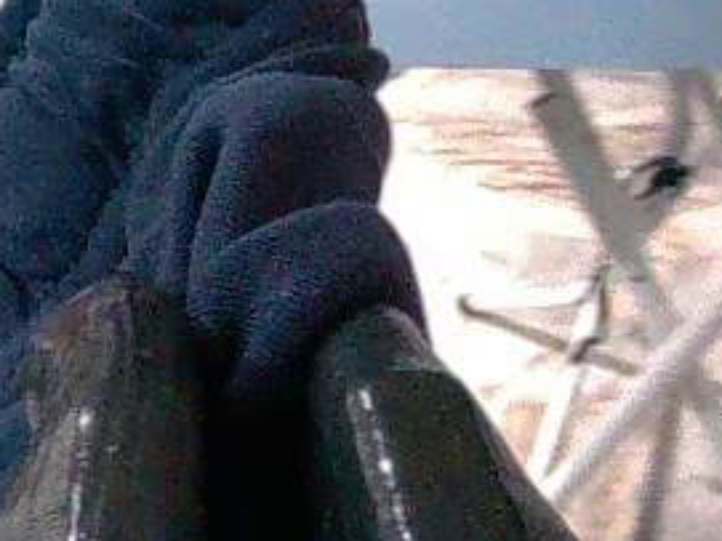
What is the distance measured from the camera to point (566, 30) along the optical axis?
0.493 m

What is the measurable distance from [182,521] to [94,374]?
0.014 m

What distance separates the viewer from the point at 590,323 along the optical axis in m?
1.108

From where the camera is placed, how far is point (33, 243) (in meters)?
0.121

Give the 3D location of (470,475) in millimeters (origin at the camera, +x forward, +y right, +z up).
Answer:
(67, 6, -13)

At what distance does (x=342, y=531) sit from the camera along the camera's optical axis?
69 millimetres

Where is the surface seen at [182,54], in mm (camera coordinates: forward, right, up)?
(121, -20, 24)

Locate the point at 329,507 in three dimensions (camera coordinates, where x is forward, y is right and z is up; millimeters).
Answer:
(71, -2, -16)

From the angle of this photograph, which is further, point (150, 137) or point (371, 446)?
point (150, 137)

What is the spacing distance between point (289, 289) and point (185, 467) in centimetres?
2.2

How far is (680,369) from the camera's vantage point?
809mm

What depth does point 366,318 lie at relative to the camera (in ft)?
0.283

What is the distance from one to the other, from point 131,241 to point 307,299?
0.115 ft

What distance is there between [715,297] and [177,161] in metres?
0.726

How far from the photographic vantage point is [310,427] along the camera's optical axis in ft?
0.257

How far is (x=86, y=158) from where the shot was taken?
120 mm

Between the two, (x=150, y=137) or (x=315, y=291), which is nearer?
(x=315, y=291)

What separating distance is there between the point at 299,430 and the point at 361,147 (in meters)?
0.035

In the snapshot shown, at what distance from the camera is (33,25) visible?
0.122 metres
